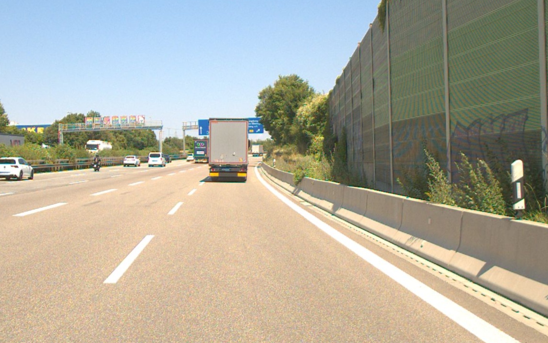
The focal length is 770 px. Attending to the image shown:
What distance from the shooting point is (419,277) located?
34.0 ft

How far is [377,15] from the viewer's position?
20.5 m

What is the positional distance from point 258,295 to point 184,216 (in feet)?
39.9

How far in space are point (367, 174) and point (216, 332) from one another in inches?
708

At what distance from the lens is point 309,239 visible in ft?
49.4

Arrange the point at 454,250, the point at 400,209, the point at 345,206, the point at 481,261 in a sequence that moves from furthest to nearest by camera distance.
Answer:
1. the point at 345,206
2. the point at 400,209
3. the point at 454,250
4. the point at 481,261

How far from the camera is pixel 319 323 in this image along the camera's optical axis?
735 cm

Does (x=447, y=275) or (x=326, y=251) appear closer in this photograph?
(x=447, y=275)

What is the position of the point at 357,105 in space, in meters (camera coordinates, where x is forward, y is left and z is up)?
(29.76, -3.18, 2.39)

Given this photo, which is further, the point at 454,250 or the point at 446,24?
the point at 446,24

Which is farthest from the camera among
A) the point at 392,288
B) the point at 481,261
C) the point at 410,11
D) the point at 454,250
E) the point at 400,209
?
the point at 410,11

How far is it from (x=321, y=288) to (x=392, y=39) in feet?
37.1

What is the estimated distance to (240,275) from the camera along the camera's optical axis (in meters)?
10.3

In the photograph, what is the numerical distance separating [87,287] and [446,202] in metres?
6.28

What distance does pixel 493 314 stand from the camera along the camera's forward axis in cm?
792

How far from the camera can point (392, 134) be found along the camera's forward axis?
772 inches

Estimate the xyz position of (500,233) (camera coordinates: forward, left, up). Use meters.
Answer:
(9.73, -2.79, -0.72)

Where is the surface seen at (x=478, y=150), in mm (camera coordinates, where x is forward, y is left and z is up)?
(14447, -3743, 369)

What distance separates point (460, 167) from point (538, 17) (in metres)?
2.70

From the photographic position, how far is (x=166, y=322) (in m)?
7.32

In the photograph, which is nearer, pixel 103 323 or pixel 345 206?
pixel 103 323

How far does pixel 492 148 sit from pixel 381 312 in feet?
18.9

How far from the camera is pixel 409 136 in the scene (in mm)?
18365
